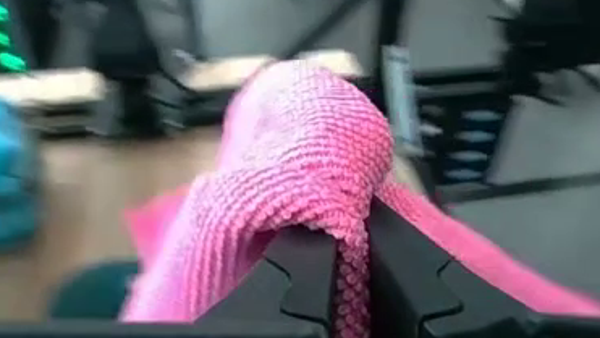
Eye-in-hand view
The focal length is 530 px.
Input: How far off is the point at <513, 47> from whoever took this picture? Use a full sentence.
Output: From the viewpoint of this photo, the point at <513, 47> is 81.0 centimeters away.
Input: What is the distance between the camera and the point at <293, 278>? Use a full sentence.
Output: Relative to the camera, the point at <293, 278> sits at a depth of 7.0 centimeters.
Input: I'm wondering how far the point at <109, 139> is from the point at <552, 236>. Use a full sentence.
Output: The vector from the point at <552, 236> to the point at <109, 139> has a length of 157.2 centimeters.
Input: How much more depth does the point at <552, 236> have than the point at <133, 143>? Use a full sentence.
Output: Along the viewing axis, the point at <552, 236> lies beyond the point at <133, 143> by 105.5 centimeters.
